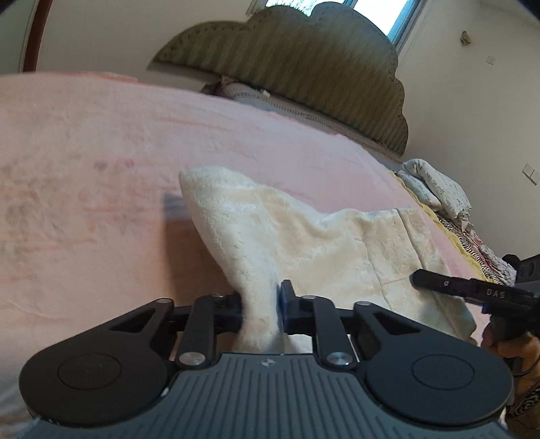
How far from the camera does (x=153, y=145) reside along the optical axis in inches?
10.86

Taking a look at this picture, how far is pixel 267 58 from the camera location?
1110 mm

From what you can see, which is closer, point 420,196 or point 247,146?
point 247,146

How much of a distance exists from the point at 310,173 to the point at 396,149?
1885 mm

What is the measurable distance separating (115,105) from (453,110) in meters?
2.36

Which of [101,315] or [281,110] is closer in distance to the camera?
[101,315]

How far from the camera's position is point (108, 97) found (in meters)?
0.33

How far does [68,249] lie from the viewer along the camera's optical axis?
134mm

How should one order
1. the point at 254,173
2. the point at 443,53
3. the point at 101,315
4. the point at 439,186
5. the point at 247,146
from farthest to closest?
1. the point at 443,53
2. the point at 439,186
3. the point at 247,146
4. the point at 254,173
5. the point at 101,315

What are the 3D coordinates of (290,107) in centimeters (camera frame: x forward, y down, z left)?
(126.7, -64.6, -13.0)

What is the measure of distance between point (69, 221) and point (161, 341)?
144 millimetres

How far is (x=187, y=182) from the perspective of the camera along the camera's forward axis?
176 mm

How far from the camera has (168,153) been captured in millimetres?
277

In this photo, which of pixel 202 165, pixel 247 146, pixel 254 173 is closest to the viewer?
pixel 202 165

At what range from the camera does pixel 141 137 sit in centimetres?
27.8

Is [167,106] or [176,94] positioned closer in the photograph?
[167,106]

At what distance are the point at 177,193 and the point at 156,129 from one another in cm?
14.5

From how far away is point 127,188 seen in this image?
20.4 centimetres

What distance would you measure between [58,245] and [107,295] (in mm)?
55

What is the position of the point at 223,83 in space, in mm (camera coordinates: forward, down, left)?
(1054, -682, 202)

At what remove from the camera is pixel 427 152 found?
6.008ft

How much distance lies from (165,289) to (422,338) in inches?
5.81

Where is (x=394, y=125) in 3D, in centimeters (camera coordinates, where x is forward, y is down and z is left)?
(170.2, -80.1, -100.8)
